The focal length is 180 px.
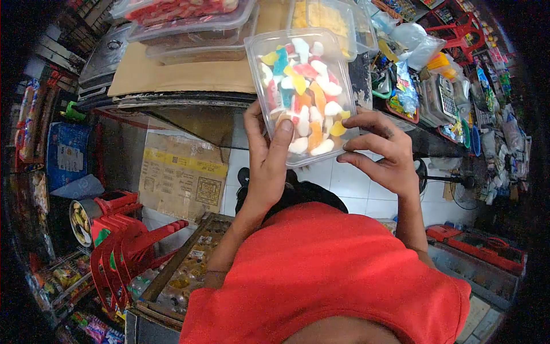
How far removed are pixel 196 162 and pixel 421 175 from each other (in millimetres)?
2159

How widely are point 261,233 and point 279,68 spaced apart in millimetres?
210

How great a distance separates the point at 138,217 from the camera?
1.19 m

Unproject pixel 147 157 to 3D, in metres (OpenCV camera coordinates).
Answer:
(-1.041, -0.139, 1.168)

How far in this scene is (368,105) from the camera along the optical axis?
0.26m

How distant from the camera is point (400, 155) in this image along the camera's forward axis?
0.15 metres

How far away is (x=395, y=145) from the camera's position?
157mm

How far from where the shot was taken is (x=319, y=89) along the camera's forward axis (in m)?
0.20

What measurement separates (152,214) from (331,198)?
1.44 m

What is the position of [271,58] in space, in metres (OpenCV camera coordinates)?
(-0.003, -0.143, 0.184)

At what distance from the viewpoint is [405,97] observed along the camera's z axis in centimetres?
52.2

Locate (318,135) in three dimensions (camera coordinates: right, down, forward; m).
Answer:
(0.054, -0.048, 0.209)

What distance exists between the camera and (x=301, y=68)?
0.18 meters

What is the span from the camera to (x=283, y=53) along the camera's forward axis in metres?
0.18

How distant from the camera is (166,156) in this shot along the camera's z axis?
1205mm

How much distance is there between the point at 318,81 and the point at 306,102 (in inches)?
1.29
